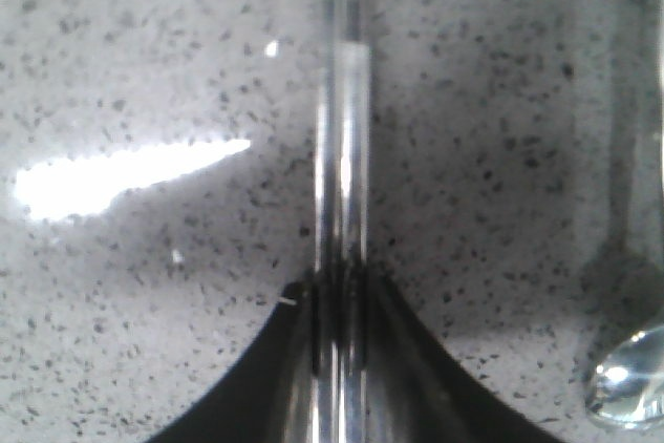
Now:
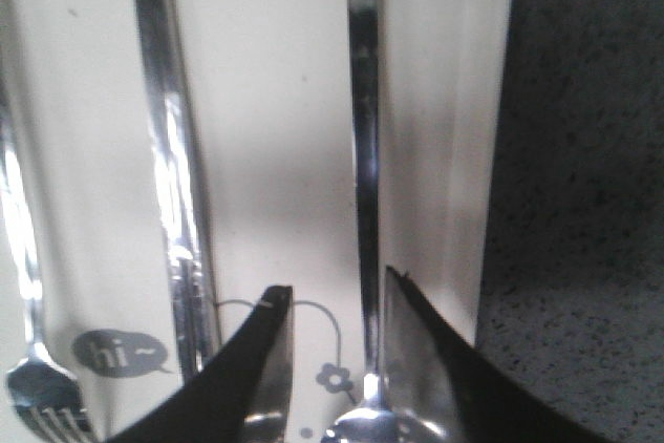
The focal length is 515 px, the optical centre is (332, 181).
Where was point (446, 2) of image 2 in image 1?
out of view
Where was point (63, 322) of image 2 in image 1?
out of view
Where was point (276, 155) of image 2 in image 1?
out of view
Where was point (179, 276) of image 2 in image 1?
out of view
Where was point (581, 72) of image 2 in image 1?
out of view
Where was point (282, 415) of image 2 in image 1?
on the gripper
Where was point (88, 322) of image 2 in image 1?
out of view
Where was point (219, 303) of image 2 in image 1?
out of view
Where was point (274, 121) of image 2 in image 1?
out of view
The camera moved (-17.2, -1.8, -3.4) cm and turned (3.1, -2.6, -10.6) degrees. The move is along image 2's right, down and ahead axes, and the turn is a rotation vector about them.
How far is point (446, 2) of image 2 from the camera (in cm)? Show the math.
Same point in image 1: out of view, so can't triangulate
Estimated depth ≈ 13.5 cm
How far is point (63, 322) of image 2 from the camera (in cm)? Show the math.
Same point in image 1: out of view, so can't triangulate
Estimated depth ≈ 16.9 cm
